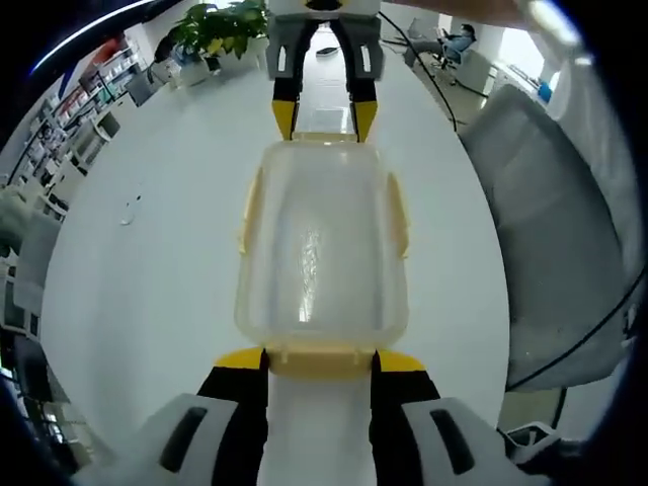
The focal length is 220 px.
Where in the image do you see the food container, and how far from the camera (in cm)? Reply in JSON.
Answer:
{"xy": [322, 248], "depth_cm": 19.8}

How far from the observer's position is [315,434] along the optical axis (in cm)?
15.1

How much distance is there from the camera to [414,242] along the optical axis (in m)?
0.226

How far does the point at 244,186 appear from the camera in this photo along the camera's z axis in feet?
0.886

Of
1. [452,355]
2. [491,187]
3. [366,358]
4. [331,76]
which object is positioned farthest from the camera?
[331,76]

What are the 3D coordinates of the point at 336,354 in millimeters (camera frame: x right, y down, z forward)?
(8, 58, 109)

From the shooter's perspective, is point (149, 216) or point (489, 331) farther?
point (149, 216)

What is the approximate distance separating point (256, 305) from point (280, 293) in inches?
1.00

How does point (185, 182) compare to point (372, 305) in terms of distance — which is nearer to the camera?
point (372, 305)

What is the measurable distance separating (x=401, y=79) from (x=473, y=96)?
297.6 centimetres

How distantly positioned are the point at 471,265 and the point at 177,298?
0.355 m

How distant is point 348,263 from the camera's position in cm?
19.6

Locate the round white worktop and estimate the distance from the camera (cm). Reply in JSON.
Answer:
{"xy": [142, 273], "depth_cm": 22.7}

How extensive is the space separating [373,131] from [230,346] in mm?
365

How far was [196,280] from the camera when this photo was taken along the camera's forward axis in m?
0.220

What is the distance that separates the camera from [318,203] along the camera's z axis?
210mm

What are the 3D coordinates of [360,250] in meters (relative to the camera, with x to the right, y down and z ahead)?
(0.037, 0.000, 0.201)

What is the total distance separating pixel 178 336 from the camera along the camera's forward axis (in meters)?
0.194

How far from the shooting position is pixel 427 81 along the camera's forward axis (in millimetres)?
1898
